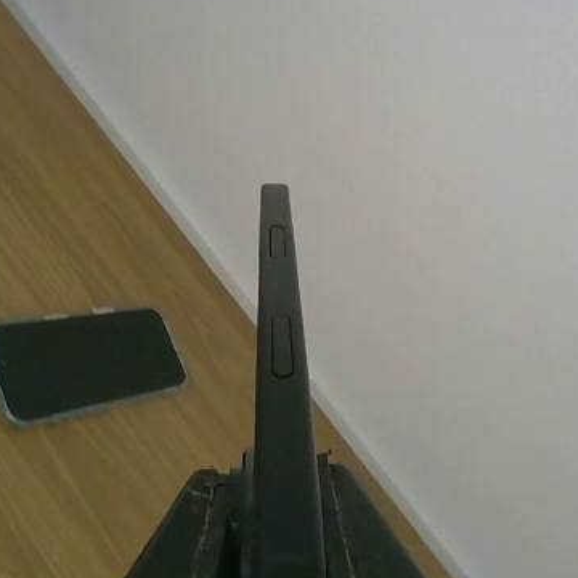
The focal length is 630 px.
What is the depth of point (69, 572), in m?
0.372
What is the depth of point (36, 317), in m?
0.439
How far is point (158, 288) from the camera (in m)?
0.540
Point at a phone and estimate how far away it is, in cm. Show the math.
Position in the image: (60, 366)
Edges: (73, 315), (96, 409)
Apparent size = √((96 - 73)² + (409 - 315)²) = 97 px
True size ≈ 7.1 cm
Distance = focal length × true size / apparent size = 630 × 7.1 / 97 = 46.1 cm
